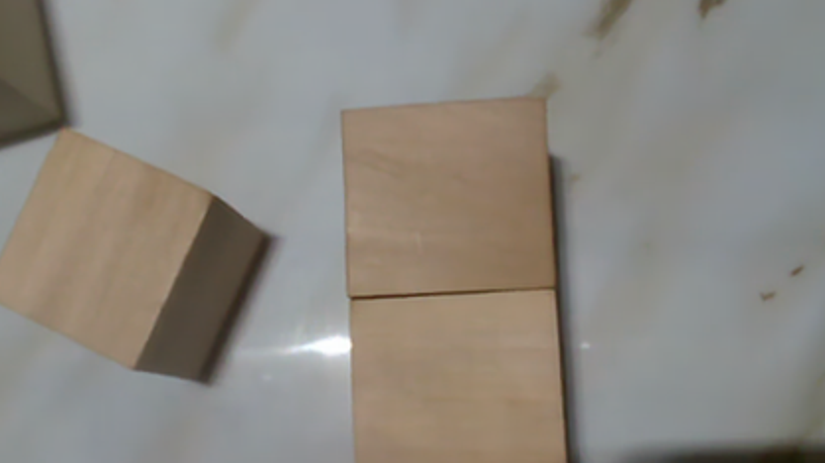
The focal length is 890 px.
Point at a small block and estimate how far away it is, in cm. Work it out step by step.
Pixel: (450, 194)
Endpoints: (346, 203), (550, 192)
Apparent span = sqrt((550 - 346)^2 + (203 - 192)^2) = 204 px
Real span: about 4.9 cm
Depth = focal length * real span / apparent span = 890 * 4.9 / 204 = 21.4 cm
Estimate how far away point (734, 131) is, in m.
0.254
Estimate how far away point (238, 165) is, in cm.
28.0
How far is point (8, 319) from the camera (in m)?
0.289
